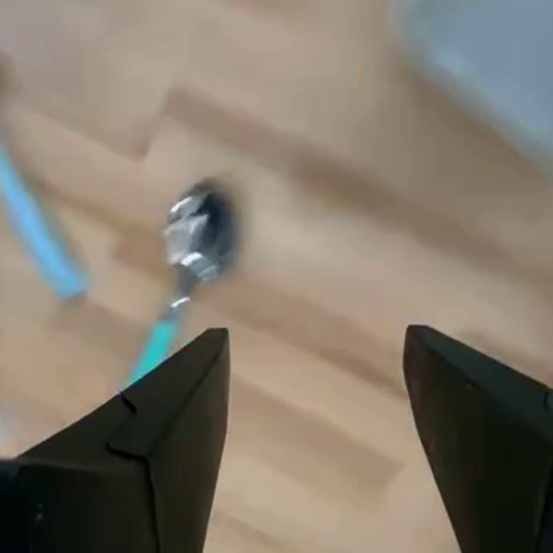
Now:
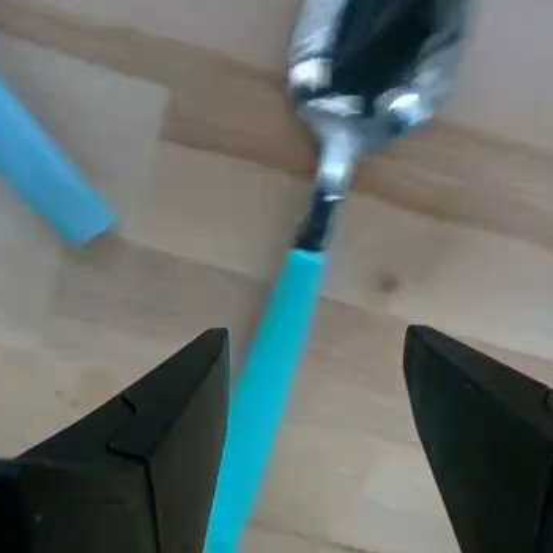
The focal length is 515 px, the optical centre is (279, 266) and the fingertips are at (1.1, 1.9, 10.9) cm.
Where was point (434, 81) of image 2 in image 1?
[219, 250]
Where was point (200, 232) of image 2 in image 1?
[123, 302]
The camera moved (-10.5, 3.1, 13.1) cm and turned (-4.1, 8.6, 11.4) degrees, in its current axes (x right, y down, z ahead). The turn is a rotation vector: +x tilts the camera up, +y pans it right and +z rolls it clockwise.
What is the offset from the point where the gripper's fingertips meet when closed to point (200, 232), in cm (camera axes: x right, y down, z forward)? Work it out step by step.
Same point in image 1: (123, 302)
Lens distortion: small
With the camera's turn undone = (123, 302) rotated by (4.1, -8.6, -11.4) degrees = (43, 306)
Parallax in x = 43 − 200 = -157 px
Pixels from centre = 43 − 279 = -236 px
Depth = (focal length × move right − pixels from centre × move ahead) ÷ parallax = (515 × (-10.5) − (-236) × 13.1) ÷ (-157) = (-5407.5 − (-3091.6)) ÷ (-157) = -2315.9 ÷ (-157) = 14.8 cm
Right of the camera = (x − centre x) × depth ÷ focal length = (200 − 279) × 14.8 ÷ 515 = -2.3 cm
Down from the camera = (y − centre y) × depth ÷ focal length = (232 − 266) × 14.8 ÷ 515 = -1.0 cm
Offset = (right, down, depth) − fingertips = (-2.3, -1.0, 14.8) − (1.1, 1.9, 10.9) = (-3.4, -2.9, 3.9) cm
Between the fingers? no
